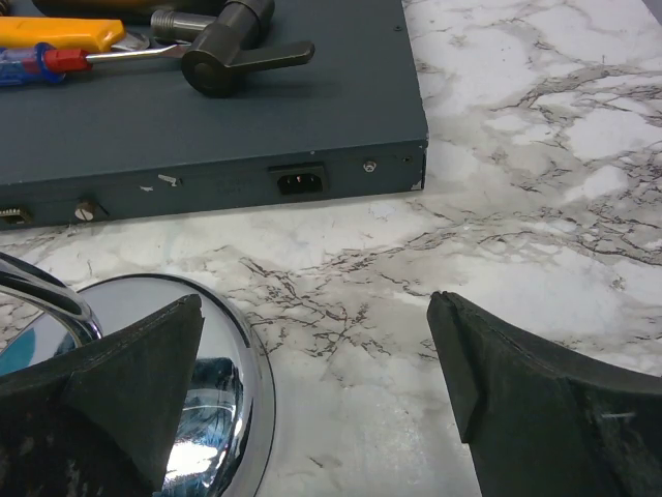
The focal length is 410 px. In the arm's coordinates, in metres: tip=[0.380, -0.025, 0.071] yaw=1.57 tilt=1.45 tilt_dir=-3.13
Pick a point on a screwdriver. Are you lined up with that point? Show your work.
Screwdriver: at (66, 61)
Spot straight below the gripper: (336, 357)
Error right in the image ≈ -0.166 m
Error up in the image ≈ 0.179 m
Image right, in the arm's axes = (cos(yaw), sin(yaw)) = (cos(1.57), sin(1.57)) = (0.001, 1.000)
Image up, in the arm's axes = (-sin(yaw), cos(yaw)) = (-1.000, 0.001)
Move = error right * image right + error up * image up = -0.166 * (0.001, 1.000) + 0.179 * (-1.000, 0.001) = (-0.179, -0.166) m
New position = tip + move = (0.380, -0.025) + (-0.179, -0.166) = (0.201, -0.191) m
Length of the move = sqrt((-0.179)^2 + (-0.166)^2) = 0.244 m
Lined up (within 0.02 m)? 0.244 >= 0.02, so no
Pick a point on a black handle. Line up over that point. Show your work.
Black handle: at (233, 41)
Spot straight below the gripper: (336, 357)
Error right in the image ≈ -0.050 m
Error up in the image ≈ 0.161 m
Image right, in the arm's axes = (cos(yaw), sin(yaw)) = (cos(1.57), sin(1.57)) = (0.001, 1.000)
Image up, in the arm's axes = (-sin(yaw), cos(yaw)) = (-1.000, 0.001)
Move = error right * image right + error up * image up = -0.050 * (0.001, 1.000) + 0.161 * (-1.000, 0.001) = (-0.161, -0.050) m
New position = tip + move = (0.380, -0.025) + (-0.161, -0.050) = (0.219, -0.075) m
Length of the move = sqrt((-0.161)^2 + (-0.050)^2) = 0.169 m
Lined up before the move (within 0.02 m)? 0.169 >= 0.02, so no
